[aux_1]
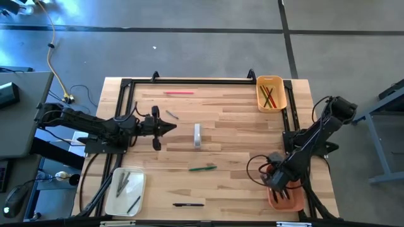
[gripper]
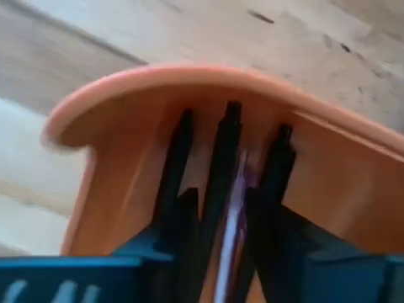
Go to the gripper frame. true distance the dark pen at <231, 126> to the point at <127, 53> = 6 cm.
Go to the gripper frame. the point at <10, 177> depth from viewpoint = 14 cm.
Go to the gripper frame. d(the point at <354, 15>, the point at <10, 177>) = 18 cm.
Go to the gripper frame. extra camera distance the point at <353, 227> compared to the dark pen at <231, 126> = 2 cm.
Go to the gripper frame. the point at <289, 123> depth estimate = 13 cm.
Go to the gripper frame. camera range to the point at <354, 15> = 11 cm.
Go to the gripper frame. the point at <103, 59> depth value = 12 cm.
